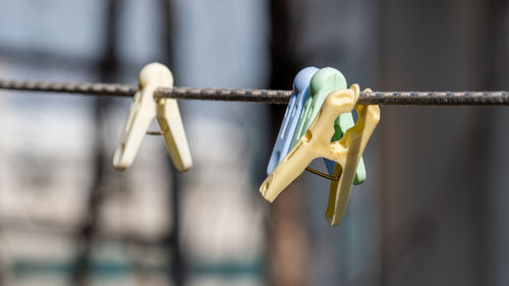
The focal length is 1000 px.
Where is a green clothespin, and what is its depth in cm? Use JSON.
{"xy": [313, 109], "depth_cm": 52.9}
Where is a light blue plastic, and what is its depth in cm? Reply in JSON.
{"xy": [291, 116], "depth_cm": 54.5}
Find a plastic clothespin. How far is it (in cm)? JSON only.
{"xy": [328, 151], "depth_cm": 51.6}
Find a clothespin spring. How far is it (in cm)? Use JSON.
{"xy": [323, 174], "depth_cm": 52.9}
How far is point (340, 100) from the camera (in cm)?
51.0
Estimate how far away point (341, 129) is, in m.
0.538
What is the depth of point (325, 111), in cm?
51.1
